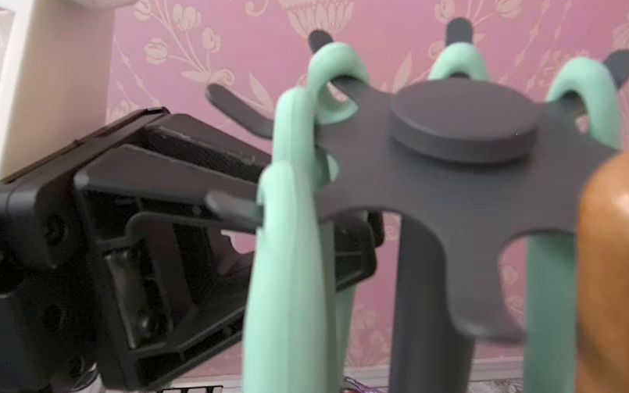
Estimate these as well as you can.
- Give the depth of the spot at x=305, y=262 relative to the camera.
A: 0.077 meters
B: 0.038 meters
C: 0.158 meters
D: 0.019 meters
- A
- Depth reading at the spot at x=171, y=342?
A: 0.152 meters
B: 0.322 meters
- A
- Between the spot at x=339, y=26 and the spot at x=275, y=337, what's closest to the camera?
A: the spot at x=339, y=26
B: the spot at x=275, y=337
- B
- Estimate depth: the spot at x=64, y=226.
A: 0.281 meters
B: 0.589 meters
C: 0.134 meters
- C
